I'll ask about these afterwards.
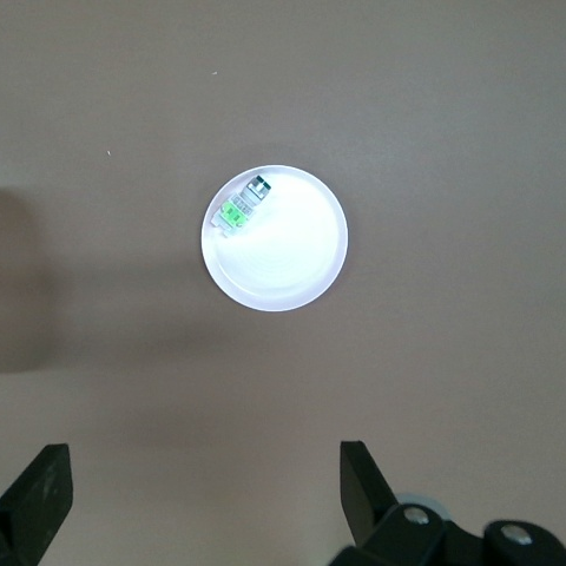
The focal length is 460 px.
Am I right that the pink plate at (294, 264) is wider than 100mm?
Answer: yes
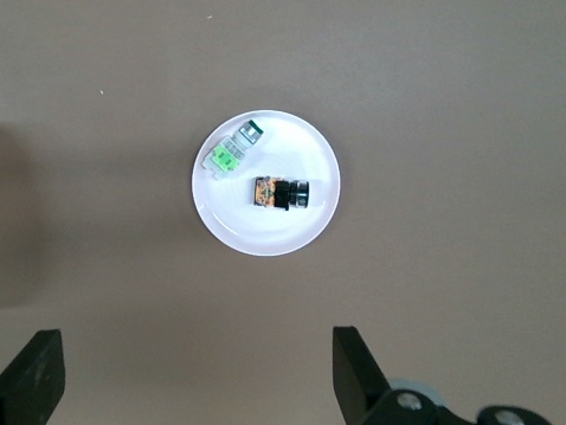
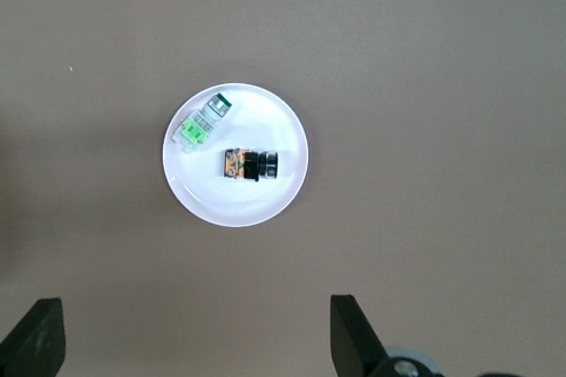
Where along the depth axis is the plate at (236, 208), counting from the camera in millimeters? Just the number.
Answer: 599
